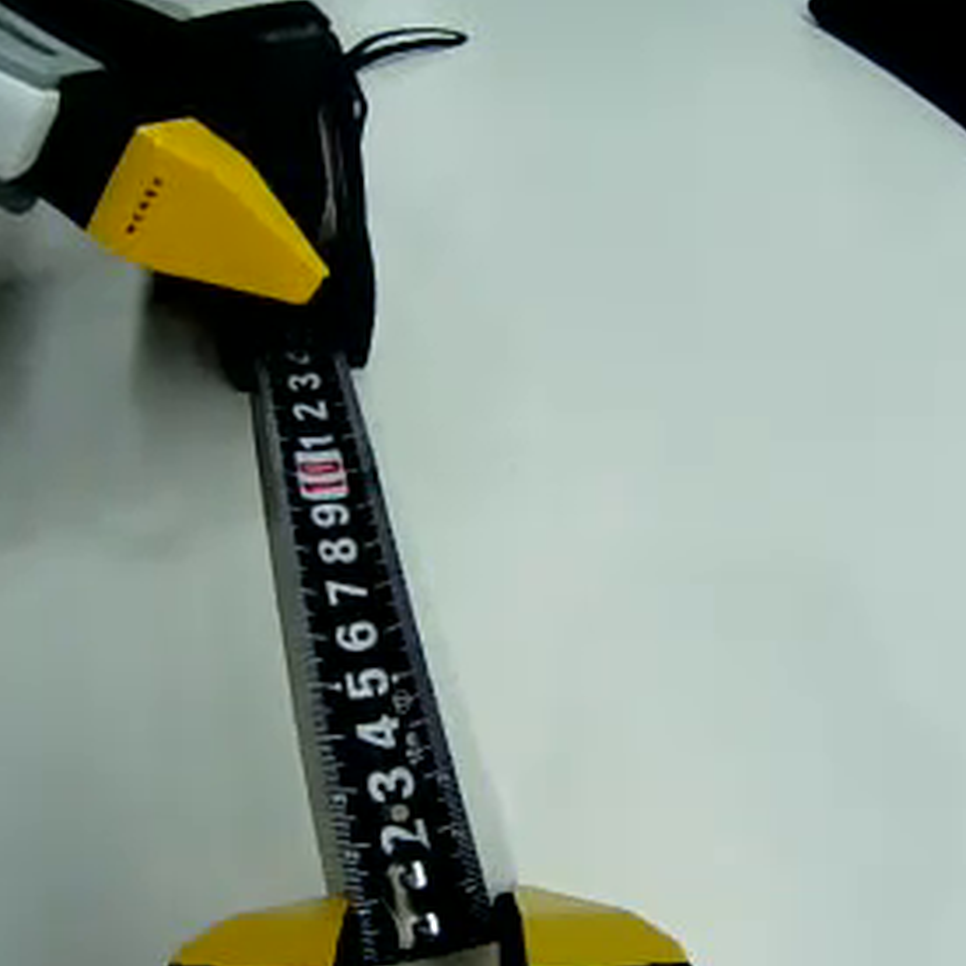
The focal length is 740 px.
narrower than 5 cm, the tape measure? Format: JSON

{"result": true}

